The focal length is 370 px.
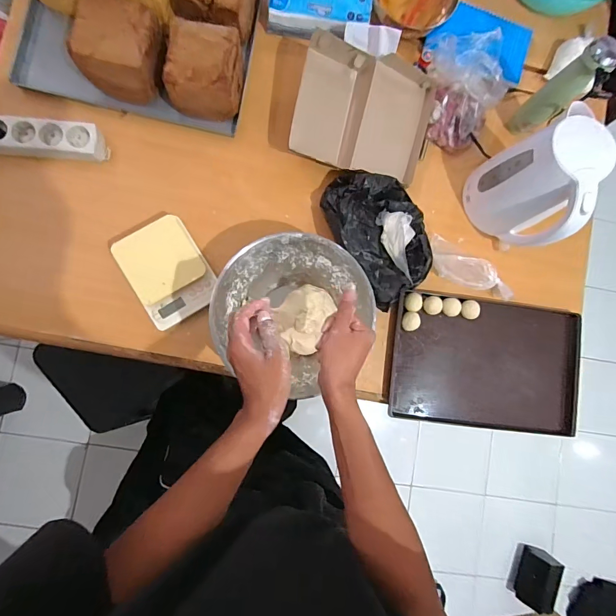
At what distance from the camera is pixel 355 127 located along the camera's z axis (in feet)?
2.256

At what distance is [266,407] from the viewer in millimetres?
431

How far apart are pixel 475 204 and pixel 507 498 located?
49.15 inches

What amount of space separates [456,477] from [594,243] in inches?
69.52

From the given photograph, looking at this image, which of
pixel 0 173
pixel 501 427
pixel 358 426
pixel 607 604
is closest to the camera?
pixel 358 426

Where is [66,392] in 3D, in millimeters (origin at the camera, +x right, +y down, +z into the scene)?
(-587, 205, 901)

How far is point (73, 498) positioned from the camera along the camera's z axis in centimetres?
125.5

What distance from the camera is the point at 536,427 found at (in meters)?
0.715

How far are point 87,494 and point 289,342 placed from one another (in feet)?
3.632

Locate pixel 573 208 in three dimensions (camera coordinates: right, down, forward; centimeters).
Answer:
(39.2, -14.7, 54.8)

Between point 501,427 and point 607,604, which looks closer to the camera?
point 501,427

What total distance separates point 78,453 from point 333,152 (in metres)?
1.289

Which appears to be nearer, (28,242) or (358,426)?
(358,426)

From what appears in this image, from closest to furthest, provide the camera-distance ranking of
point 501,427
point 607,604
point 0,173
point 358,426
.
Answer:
point 358,426 → point 0,173 → point 501,427 → point 607,604

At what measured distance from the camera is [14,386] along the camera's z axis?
125.0cm

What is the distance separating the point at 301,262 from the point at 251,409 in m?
0.322

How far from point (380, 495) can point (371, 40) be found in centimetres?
75.4

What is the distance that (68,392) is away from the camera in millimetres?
902

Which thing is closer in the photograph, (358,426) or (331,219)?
(358,426)

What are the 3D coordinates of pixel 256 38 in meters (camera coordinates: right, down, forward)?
(-0.099, -0.513, 0.706)

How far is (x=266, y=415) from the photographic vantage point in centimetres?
43.0

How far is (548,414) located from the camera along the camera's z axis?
716 mm

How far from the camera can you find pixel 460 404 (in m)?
0.724
